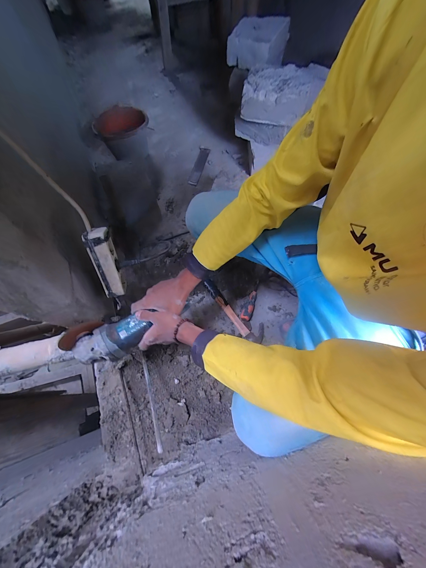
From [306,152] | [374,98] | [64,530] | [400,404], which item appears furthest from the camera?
[64,530]

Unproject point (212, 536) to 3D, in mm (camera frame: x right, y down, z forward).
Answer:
(0, 246, 199)

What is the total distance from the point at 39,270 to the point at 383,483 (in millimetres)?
567

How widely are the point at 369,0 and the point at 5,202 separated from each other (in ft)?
1.748

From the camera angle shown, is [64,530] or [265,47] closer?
[64,530]

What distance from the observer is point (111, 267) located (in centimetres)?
46.3

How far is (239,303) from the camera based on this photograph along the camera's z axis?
2.430ft

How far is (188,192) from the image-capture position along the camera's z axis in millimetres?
987

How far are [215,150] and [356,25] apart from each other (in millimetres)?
999

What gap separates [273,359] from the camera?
11.57 inches

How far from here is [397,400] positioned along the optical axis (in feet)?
0.570

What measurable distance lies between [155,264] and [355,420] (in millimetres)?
722

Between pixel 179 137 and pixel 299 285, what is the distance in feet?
3.737

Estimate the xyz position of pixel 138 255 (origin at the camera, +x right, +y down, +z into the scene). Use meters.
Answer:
(-0.298, -0.113, 0.817)

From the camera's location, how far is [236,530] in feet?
0.643

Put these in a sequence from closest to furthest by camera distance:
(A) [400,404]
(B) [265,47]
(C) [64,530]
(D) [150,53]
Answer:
(A) [400,404] < (C) [64,530] < (B) [265,47] < (D) [150,53]

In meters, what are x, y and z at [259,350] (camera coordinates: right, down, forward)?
(0.074, 0.106, 0.324)

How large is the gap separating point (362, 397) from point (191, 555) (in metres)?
0.214

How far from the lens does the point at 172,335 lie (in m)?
0.408

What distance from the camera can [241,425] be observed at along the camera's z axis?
0.317 meters

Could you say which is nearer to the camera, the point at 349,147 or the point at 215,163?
the point at 349,147

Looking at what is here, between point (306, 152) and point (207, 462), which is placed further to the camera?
point (207, 462)

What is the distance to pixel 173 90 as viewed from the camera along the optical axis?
1.382m
